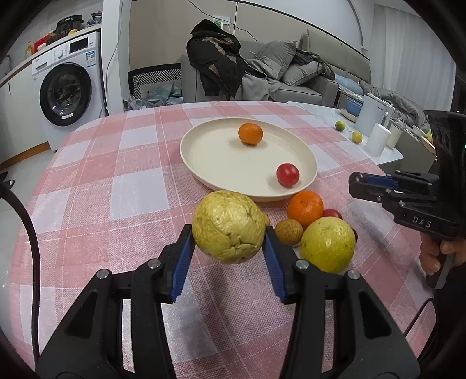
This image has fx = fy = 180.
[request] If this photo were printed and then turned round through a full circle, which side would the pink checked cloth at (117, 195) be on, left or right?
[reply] left
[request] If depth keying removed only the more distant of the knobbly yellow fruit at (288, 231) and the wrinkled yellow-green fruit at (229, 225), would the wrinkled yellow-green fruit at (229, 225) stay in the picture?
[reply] yes
